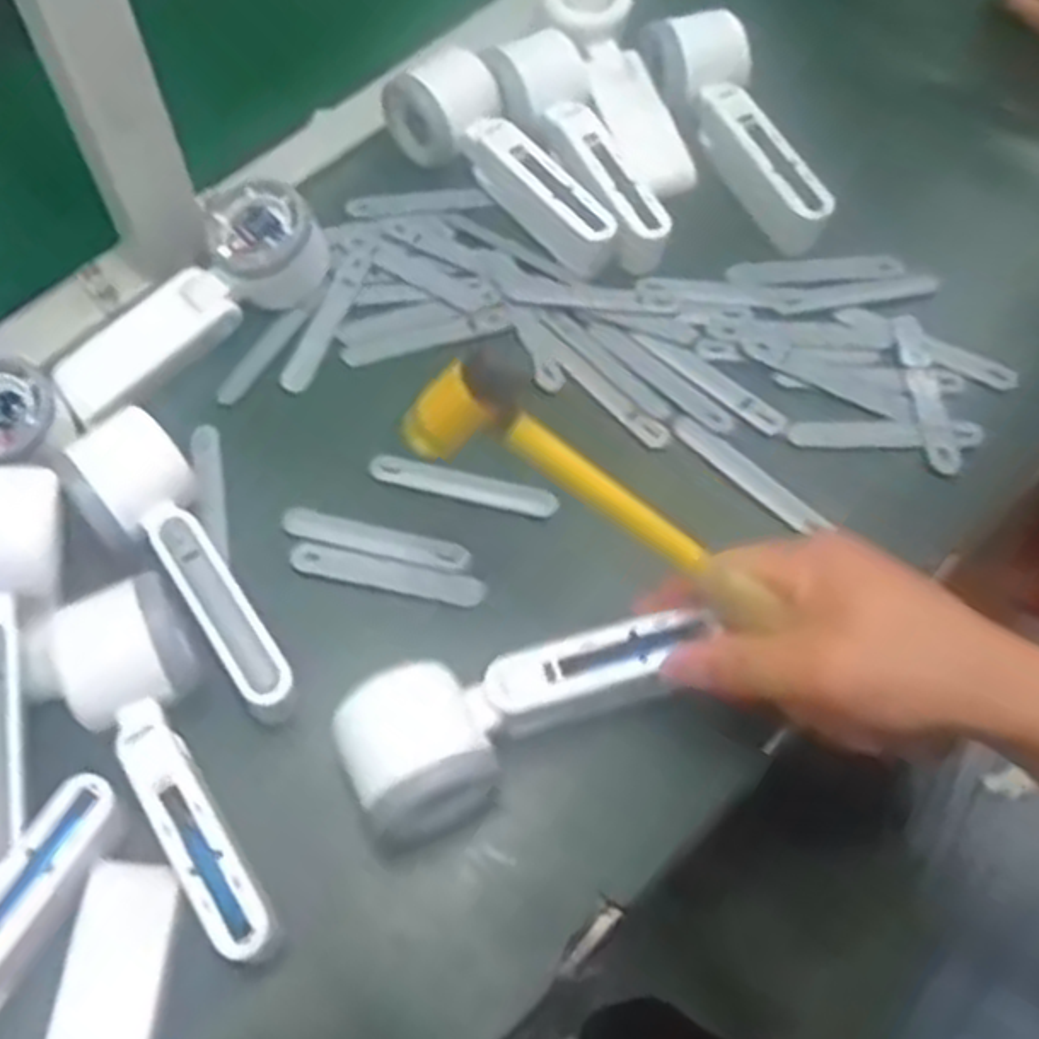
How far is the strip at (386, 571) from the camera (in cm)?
55.0
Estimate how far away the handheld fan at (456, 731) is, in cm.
48.1
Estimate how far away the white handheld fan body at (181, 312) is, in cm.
61.6
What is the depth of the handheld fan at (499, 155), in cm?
65.9
